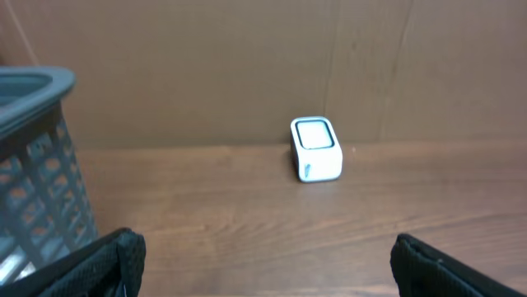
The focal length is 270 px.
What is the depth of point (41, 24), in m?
0.548
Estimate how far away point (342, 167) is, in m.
0.597
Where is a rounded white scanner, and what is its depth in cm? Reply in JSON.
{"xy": [315, 148], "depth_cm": 54.1}
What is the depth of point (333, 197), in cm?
51.7
